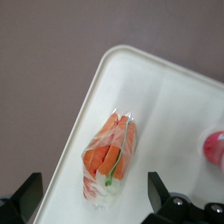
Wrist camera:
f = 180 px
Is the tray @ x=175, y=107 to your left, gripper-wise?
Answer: no
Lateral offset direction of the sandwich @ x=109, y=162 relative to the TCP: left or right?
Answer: right
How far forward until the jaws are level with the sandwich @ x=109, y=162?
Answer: ~2.9 centimeters
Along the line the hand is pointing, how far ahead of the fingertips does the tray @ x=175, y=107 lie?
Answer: ~11.5 centimeters
